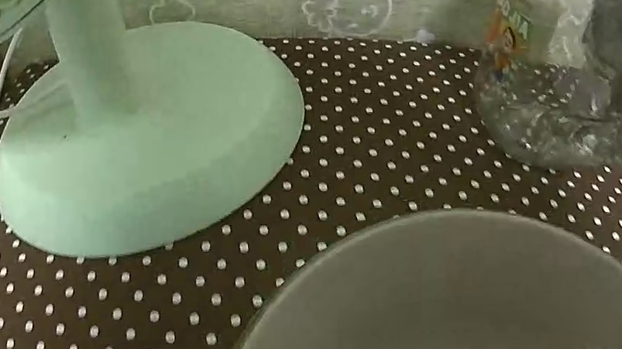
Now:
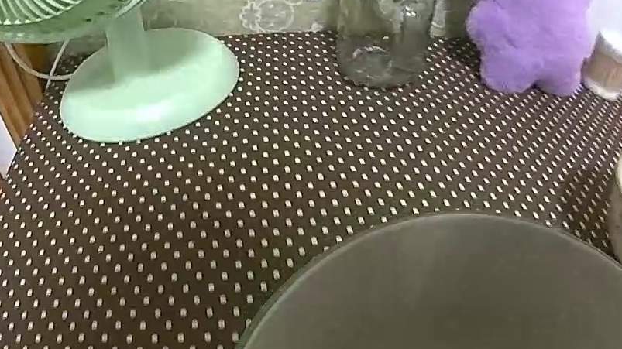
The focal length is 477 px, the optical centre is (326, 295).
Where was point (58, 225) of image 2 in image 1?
out of view
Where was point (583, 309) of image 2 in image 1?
moved
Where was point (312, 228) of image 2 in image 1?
out of view
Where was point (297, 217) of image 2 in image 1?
out of view
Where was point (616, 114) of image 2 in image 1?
out of view
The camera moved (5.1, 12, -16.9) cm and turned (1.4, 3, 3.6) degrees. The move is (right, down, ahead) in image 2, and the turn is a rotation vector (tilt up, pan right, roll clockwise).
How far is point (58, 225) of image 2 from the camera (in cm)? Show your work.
Match in image 1: out of view, so can't triangulate
Depth by eye ≈ 30.2 cm
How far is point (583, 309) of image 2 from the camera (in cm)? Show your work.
Match in image 1: it moved, so can't triangulate
Depth by eye ≈ 11.4 cm
